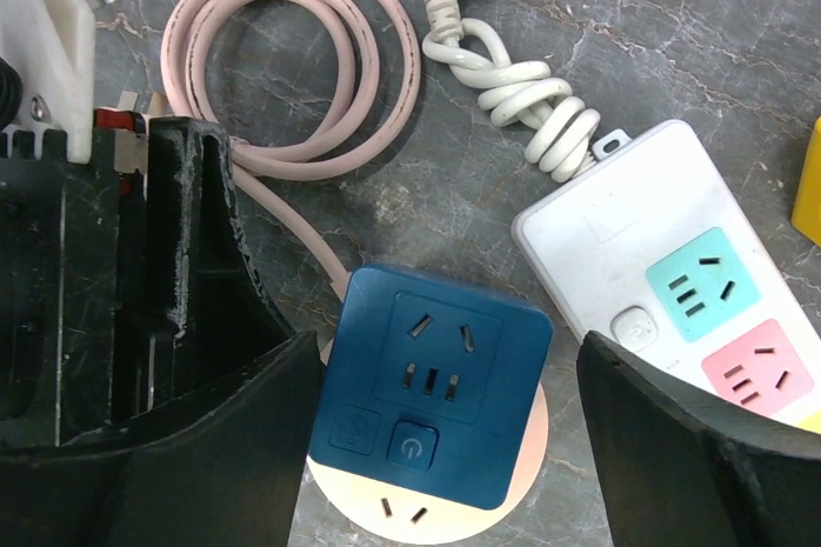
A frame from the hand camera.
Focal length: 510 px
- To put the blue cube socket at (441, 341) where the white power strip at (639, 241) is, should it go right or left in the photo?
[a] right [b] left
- [a] right
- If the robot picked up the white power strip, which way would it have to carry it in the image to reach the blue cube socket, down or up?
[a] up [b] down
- [b] down
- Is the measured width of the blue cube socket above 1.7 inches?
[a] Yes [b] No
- [a] Yes
